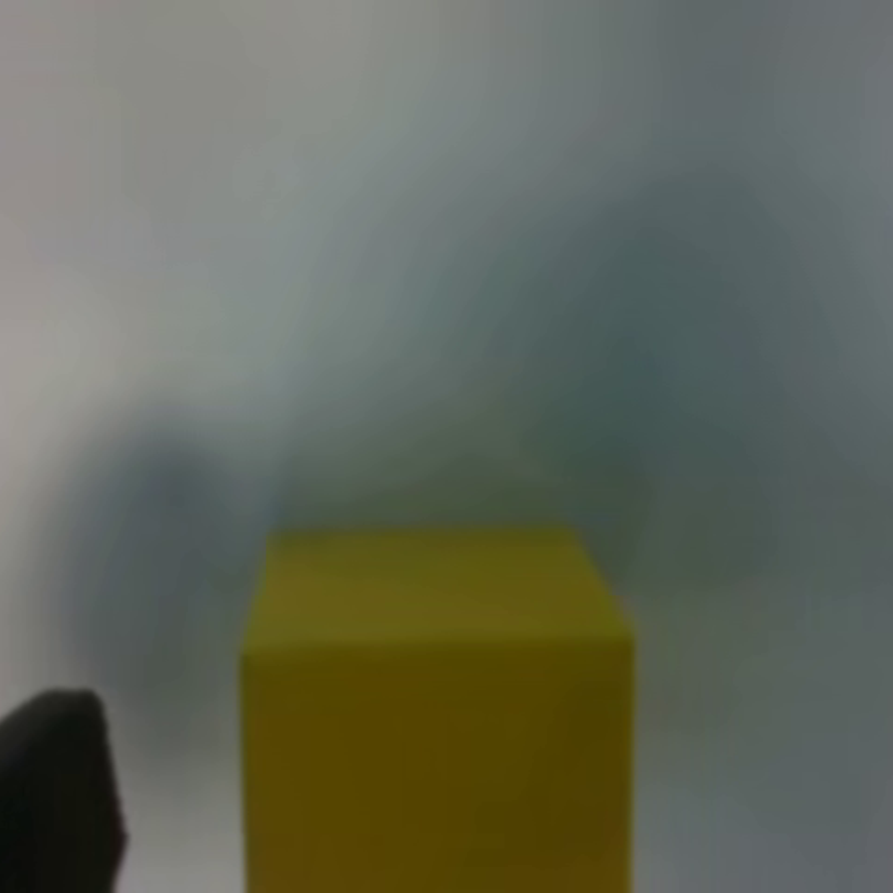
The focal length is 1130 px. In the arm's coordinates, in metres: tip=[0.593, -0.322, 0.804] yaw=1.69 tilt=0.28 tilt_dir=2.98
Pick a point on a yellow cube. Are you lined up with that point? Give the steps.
Yellow cube: pixel (438, 707)
Going straight down, the gripper lands at: (531, 730)
Gap right in the picture ≈ -0.010 m
Gap up in the picture ≈ 0.006 m
Picture right, in the arm's axes = (cos(yaw), sin(yaw)) = (cos(1.69), sin(1.69)) = (-0.119, 0.993)
Picture up, in the arm's axes = (-sin(yaw), cos(yaw)) = (-0.993, -0.119)
Move = gap right · picture right + gap up · picture up = -0.010 · (-0.119, 0.993) + 0.006 · (-0.993, -0.119) = (-0.005, -0.011) m
New position = tip + move = (0.593, -0.322) + (-0.005, -0.011) = (0.588, -0.333) m
Length of the move = √((-0.005)² + (-0.011)²) = 0.012 m
Lined up (within 0.02 m)? 0.012 < 0.02, so yes
